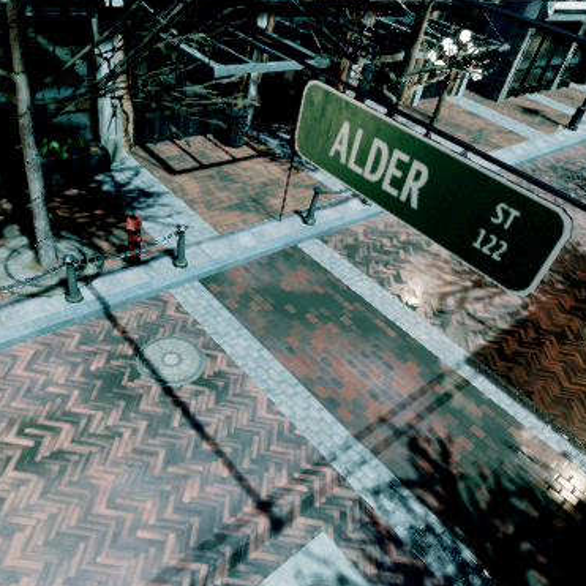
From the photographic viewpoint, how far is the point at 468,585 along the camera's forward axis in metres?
5.95

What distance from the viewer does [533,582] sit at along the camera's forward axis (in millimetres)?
6140

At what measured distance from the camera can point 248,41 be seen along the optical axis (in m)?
11.2

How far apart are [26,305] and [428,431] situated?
21.5 ft

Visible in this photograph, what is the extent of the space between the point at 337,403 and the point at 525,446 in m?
2.94

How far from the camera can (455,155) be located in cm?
256

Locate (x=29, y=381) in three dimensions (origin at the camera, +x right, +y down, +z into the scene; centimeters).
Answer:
(-372, 126, 693)

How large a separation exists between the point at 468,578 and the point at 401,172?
5.40m

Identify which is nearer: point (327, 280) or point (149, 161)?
point (327, 280)

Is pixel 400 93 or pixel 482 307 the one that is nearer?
pixel 482 307

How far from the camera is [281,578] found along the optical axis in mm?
5579

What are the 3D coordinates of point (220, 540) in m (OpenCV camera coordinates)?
(-0.86, 2.91, 5.77)

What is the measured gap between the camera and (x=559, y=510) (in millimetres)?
7002

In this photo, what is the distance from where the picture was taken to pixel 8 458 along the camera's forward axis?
6017mm

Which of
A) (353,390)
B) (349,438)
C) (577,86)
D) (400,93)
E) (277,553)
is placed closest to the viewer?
(277,553)

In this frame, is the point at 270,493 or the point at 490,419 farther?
the point at 490,419

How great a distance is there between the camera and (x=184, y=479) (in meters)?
6.27

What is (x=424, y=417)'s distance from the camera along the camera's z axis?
7.82 meters

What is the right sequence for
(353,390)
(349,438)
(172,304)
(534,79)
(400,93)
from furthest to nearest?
(534,79)
(400,93)
(172,304)
(353,390)
(349,438)

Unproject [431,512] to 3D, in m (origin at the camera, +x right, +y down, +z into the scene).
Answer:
(1.81, 2.89, 6.59)

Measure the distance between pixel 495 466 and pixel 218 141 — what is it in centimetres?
1049

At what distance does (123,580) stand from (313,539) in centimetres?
220

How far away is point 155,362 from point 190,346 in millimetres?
633
